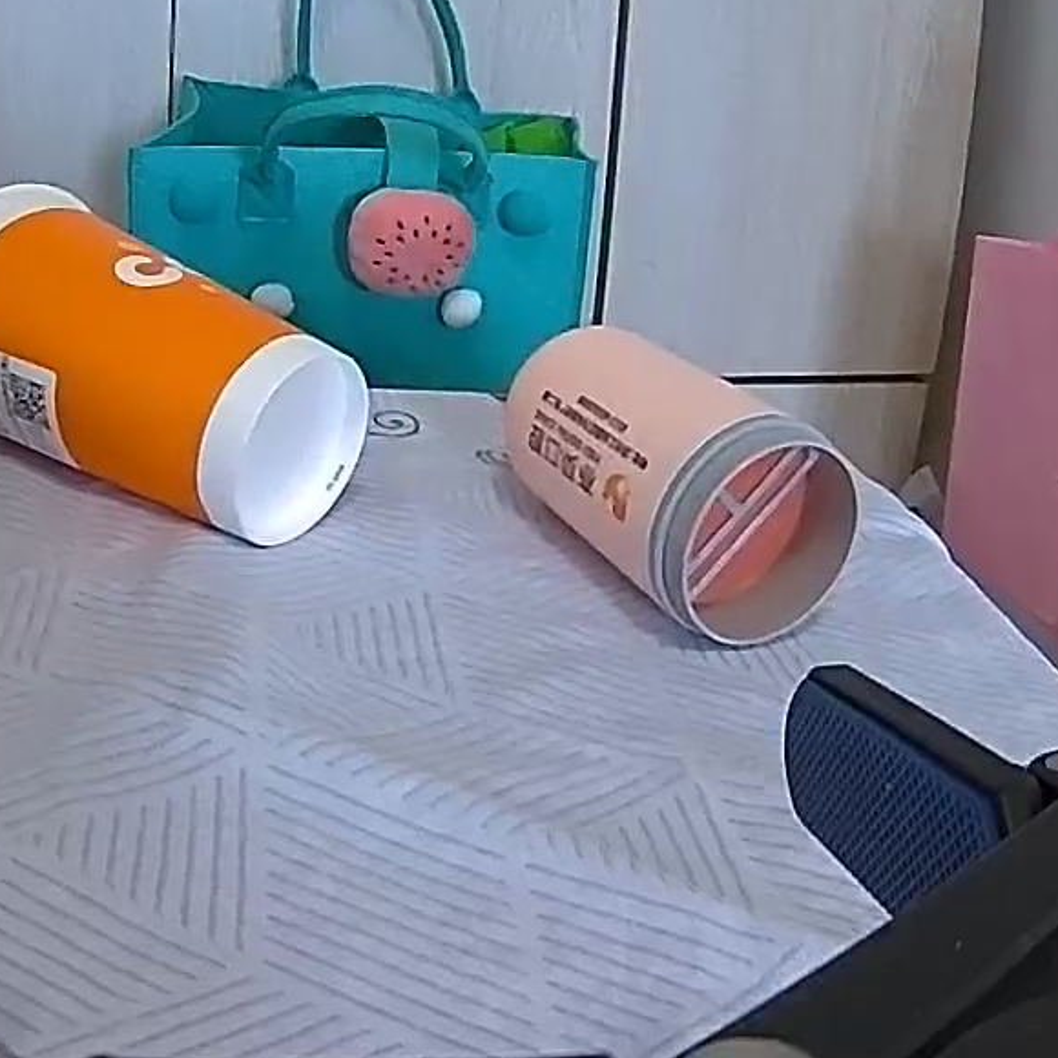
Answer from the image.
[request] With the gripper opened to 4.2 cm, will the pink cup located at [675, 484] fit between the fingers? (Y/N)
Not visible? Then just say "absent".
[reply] N.
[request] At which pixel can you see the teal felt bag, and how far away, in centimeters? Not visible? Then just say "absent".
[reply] [365, 256], 83.8 cm
